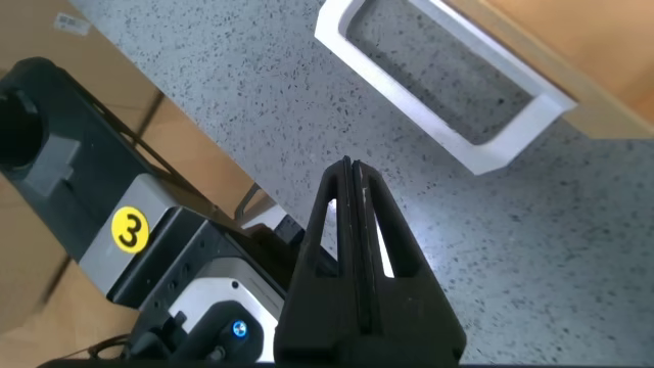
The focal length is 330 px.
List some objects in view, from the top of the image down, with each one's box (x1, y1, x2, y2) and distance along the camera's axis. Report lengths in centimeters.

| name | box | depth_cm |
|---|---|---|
| brown cardboard box | [0, 0, 157, 130] | 76.9 |
| brown cardboard box | [143, 98, 254, 217] | 119.1 |
| brown cardboard box | [0, 262, 138, 368] | 151.9 |

